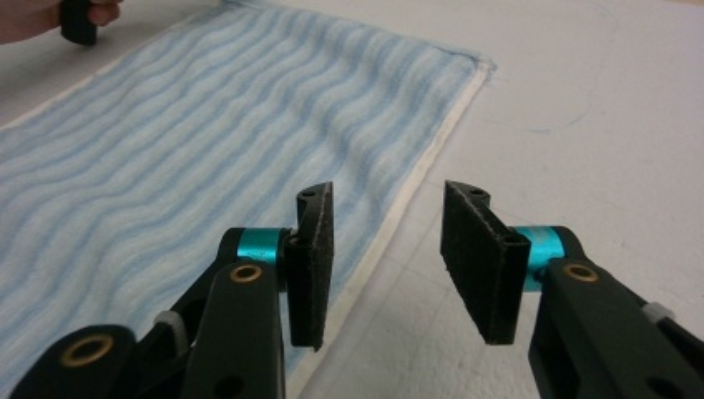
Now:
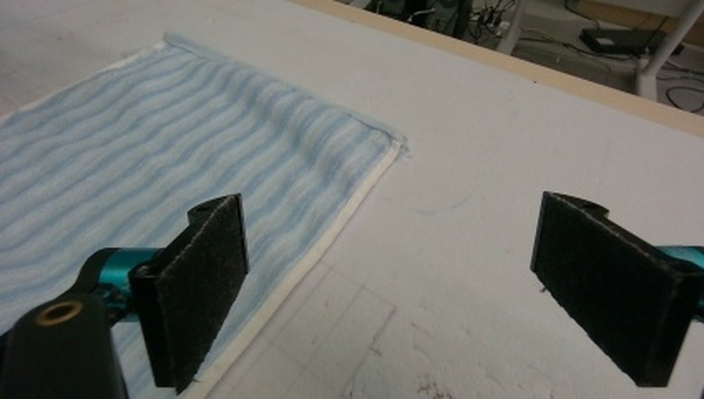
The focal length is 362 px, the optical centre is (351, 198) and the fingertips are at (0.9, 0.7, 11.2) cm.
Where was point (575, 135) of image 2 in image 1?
[694, 41]
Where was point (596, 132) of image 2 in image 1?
out of view
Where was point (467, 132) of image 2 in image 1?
[561, 49]
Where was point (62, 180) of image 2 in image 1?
[151, 130]
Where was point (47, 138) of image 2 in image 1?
[128, 95]
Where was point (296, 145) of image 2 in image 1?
[375, 75]
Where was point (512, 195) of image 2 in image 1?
[633, 106]
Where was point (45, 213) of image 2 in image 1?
[144, 161]
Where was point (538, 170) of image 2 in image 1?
[658, 80]
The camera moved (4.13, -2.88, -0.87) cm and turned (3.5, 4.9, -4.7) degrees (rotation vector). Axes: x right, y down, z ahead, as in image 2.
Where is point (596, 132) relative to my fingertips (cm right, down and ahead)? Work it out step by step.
Match in image 1: out of view, so can't triangulate
Depth ≈ 28.1 cm
Right of the camera ≈ 19.2 cm
Down from the camera ≈ -5.2 cm
From the fingertips = (right, down, depth) - fingertips = (19.2, -5.2, 28.1) - (0.9, 0.7, 11.2) = (18.3, -5.9, 16.9) cm
Between the fingers? no
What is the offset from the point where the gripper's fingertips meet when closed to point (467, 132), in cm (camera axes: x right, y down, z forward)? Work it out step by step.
Match in image 1: (561, 49)
Lens distortion: small
Without the rotation = (561, 49) rotated by (-3.5, -4.9, 4.7) degrees = (527, 95)
Shift in x = 527 - 467 = 60 px
Pixels from centre = 527 - 351 = 176 px
Depth = (focal length · move right - pixels from centre · move ahead) / shift = (362 · 4.13 - 176 · (-0.87)) / 60 = (1495.06 - (-153.12)) / 60 = 1648.18 / 60 = 27.5 cm
Right of the camera = (x - centre x) · depth / focal length = (467 - 351) · 27.5 / 362 = 8.8 cm
Down from the camera = (y - centre y) · depth / focal length = (132 - 198) · 27.5 / 362 = -5.0 cm
From the fingertips = (right, down, depth) - fingertips = (8.8, -5.0, 27.5) - (0.9, 0.7, 11.2) = (7.9, -5.7, 16.3) cm
Between the fingers? no
